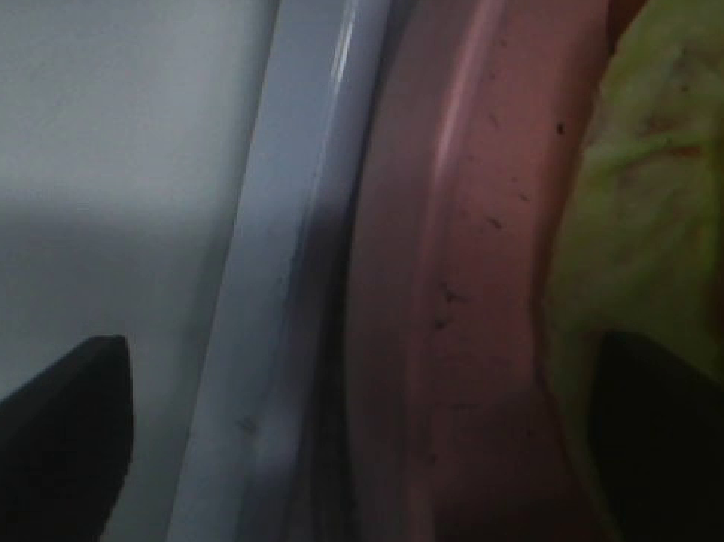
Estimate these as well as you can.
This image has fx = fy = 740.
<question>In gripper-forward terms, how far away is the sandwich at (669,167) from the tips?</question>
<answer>0.008 m</answer>
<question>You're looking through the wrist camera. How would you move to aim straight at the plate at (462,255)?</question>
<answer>0.015 m right / 0.024 m up</answer>
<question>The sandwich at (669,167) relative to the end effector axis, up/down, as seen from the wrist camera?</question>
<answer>0.035 m up</answer>
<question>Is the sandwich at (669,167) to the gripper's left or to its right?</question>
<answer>right</answer>
